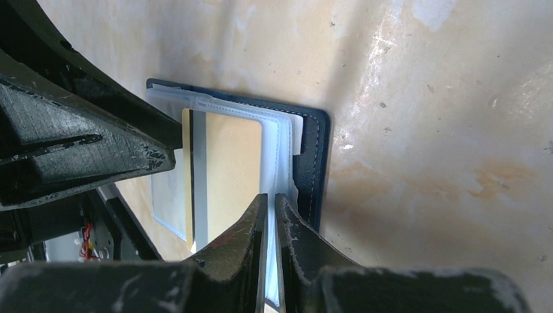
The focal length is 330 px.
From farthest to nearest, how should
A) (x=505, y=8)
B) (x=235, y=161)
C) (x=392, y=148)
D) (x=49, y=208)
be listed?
(x=49, y=208)
(x=235, y=161)
(x=392, y=148)
(x=505, y=8)

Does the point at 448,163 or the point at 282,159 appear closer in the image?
the point at 448,163

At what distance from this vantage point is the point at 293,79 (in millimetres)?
139

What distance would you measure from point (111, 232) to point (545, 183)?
365 millimetres

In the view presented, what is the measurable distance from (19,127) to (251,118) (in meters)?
0.108

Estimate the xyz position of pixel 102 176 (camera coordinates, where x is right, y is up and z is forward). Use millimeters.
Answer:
(-87, -10, 164)

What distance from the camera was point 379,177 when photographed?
118 mm

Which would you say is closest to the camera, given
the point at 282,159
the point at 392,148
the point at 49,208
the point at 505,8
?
the point at 505,8

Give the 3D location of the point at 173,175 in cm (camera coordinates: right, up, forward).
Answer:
(-6.9, -1.3, 22.0)

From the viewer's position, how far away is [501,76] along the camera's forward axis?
8.6 centimetres

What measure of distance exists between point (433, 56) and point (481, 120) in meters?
0.023

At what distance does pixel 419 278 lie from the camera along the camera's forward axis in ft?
0.107

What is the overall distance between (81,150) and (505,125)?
17.3 cm

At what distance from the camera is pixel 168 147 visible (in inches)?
6.48

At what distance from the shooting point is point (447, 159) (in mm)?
100

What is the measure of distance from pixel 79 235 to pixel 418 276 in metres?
0.486

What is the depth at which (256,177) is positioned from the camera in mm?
156

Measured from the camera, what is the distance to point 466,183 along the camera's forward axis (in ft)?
0.318

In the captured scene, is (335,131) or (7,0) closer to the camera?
(335,131)

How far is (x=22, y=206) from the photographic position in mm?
156

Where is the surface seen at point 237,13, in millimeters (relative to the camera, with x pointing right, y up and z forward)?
(-19, 69, 156)

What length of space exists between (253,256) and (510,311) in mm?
70
